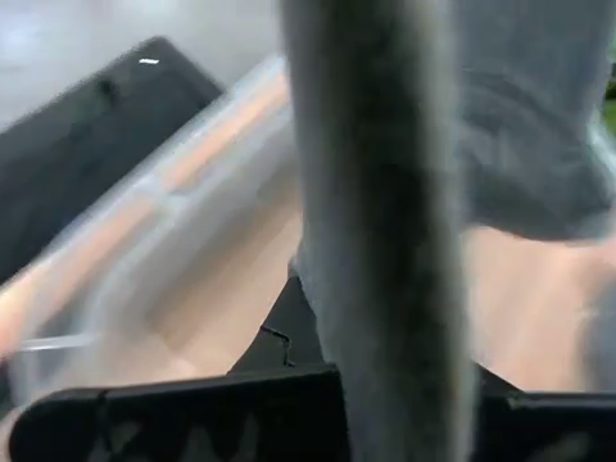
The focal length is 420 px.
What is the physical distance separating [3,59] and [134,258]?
990 millimetres

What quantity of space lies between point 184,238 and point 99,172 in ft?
1.284

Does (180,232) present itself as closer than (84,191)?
Yes

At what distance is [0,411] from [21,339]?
0.106 ft

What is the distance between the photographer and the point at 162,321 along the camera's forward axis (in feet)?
0.754

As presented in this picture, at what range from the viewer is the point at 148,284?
0.758ft

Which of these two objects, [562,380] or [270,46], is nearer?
[562,380]

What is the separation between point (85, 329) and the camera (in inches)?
8.47

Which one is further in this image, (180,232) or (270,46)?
(270,46)

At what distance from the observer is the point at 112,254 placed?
0.224 m

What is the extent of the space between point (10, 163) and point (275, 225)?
1.469 feet

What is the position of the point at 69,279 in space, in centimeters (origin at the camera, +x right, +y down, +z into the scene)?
(-12.1, 2.5, 21.4)

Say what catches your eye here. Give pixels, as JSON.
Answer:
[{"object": "hat", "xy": [385, 220]}]

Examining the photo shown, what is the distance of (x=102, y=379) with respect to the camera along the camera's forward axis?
0.214 meters

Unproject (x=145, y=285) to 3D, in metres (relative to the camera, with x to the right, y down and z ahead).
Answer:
(-0.089, 0.030, 0.230)

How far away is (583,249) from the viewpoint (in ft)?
1.237

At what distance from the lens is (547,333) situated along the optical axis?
1.117 feet

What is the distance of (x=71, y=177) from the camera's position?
54.9 cm
